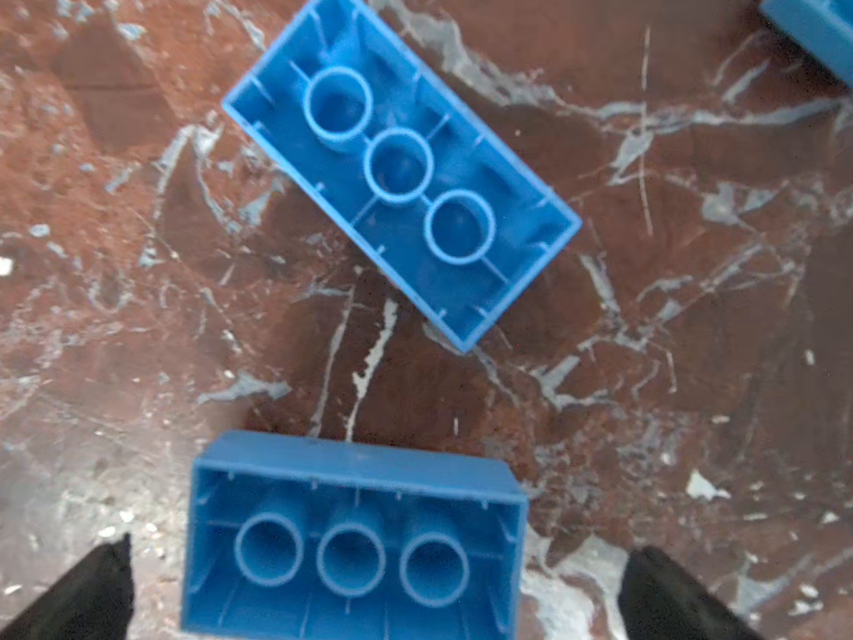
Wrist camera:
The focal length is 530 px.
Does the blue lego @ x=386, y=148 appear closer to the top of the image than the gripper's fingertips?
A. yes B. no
A
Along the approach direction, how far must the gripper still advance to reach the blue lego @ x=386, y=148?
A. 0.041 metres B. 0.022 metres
A
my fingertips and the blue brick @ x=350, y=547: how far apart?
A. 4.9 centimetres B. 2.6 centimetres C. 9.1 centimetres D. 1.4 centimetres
D
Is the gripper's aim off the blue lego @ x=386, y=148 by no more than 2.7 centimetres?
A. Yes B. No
B
